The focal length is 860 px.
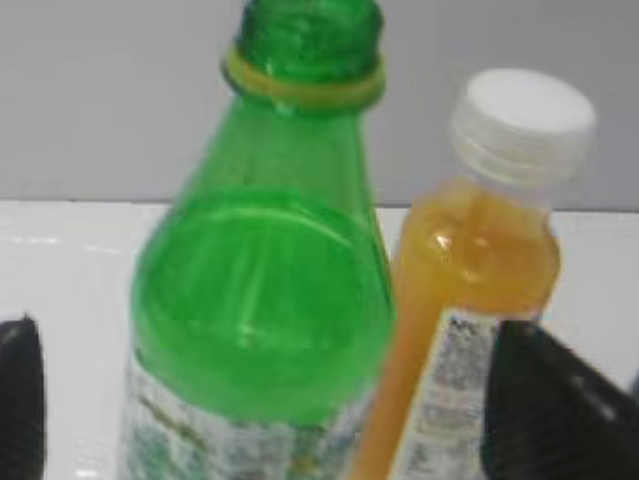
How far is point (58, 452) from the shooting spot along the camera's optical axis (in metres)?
0.349

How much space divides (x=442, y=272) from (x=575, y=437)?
179mm

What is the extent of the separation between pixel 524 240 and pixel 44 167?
0.926 feet

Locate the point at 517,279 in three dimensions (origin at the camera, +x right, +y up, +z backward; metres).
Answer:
(0.061, -0.012, -0.274)

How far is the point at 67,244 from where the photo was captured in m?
0.446

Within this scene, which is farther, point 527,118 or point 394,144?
point 394,144

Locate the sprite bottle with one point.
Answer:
(261, 338)

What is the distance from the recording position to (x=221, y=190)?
0.171m

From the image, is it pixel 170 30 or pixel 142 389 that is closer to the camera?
pixel 142 389

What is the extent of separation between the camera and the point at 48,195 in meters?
0.469

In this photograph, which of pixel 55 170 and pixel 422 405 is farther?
pixel 55 170

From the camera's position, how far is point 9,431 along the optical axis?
4.02 inches

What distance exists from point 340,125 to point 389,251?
32.7 centimetres

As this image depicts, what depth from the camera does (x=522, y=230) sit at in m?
0.273

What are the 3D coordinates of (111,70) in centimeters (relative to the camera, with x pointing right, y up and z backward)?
(-10.6, 8.6, -42.5)

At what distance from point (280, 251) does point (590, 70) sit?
355mm

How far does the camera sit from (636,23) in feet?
1.512

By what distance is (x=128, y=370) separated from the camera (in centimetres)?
20.0
